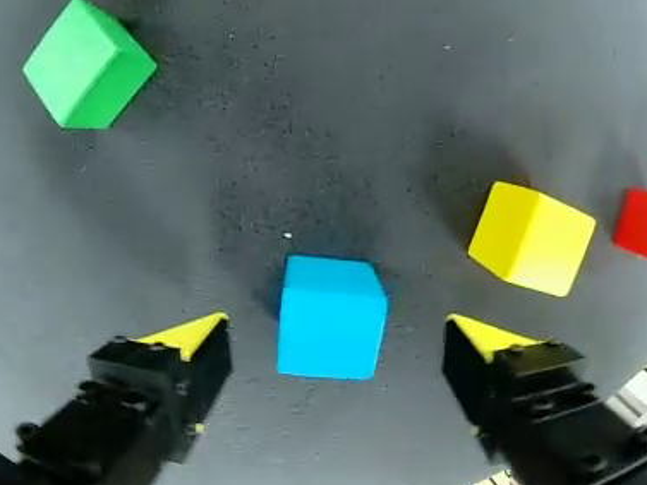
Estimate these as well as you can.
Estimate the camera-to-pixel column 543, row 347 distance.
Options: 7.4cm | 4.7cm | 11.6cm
7.4cm
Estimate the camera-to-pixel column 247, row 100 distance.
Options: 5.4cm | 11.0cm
11.0cm
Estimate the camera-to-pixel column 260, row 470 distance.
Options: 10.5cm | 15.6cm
15.6cm
